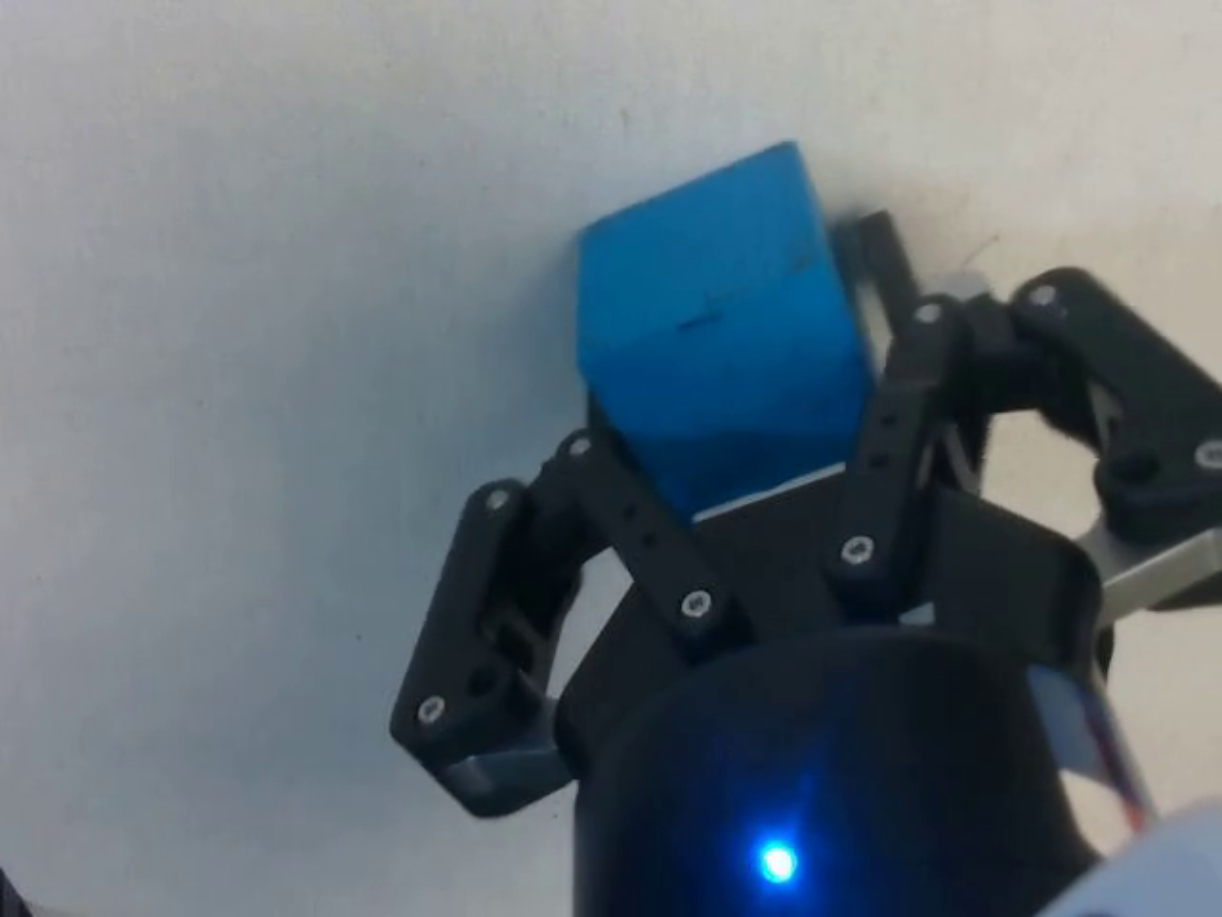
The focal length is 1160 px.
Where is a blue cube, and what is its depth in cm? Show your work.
Location: (718, 342)
Opposite edges: (591, 385), (843, 290)
Apparent span = √((843 - 591)² + (385 - 290)²) = 269 px
Physical span ≈ 4.6 cm
Distance from the camera = focal length · physical span / apparent span = 1160 · 4.6 / 269 = 19.8 cm
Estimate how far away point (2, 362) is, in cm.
27.9
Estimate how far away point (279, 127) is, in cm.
23.9
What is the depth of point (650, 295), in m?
0.207
